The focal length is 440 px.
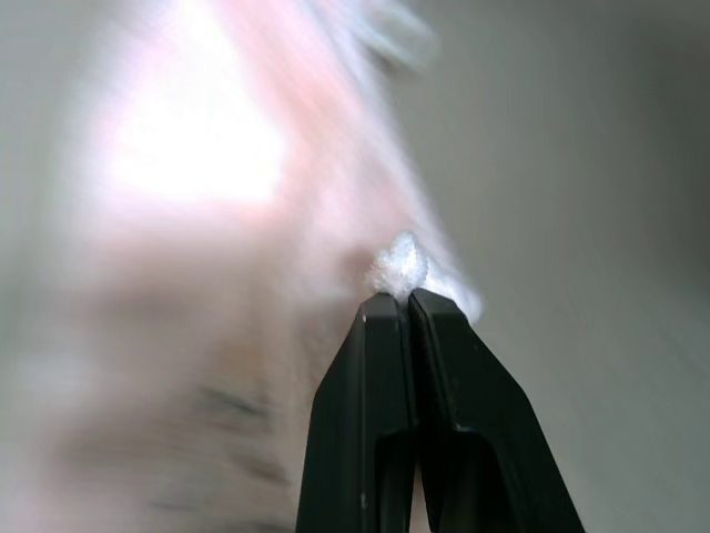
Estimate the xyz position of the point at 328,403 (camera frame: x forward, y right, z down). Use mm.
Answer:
(66, -4, 20)

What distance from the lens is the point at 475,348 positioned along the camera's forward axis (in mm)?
71

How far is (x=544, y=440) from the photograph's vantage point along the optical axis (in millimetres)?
60

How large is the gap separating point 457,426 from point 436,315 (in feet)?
0.071

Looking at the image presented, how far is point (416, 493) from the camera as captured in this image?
72mm

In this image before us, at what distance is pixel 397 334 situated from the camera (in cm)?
7.5

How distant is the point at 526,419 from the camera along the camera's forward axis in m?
0.062

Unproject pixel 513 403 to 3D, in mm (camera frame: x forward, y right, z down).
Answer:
(63, 23, 20)

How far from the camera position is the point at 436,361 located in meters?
0.068

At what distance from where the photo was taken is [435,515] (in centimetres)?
6.9

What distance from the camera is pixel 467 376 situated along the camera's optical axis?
0.216ft

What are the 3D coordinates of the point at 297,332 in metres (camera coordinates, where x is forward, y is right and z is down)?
(0.110, -0.014, 0.016)

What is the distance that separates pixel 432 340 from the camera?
72 mm
